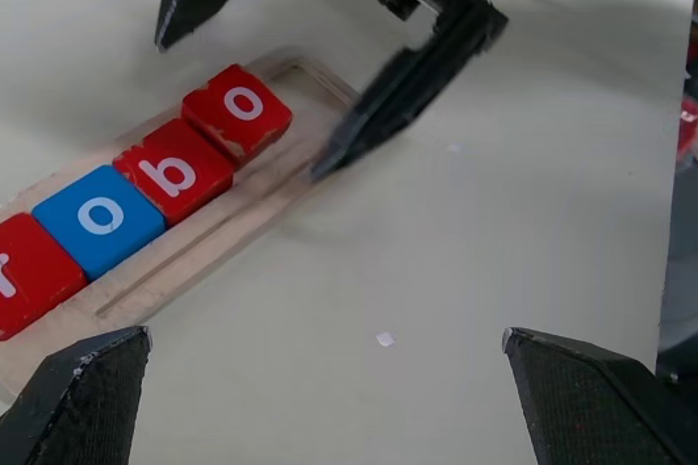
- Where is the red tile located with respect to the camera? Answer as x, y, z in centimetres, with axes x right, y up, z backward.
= [-8.1, 1.1, -15.8]
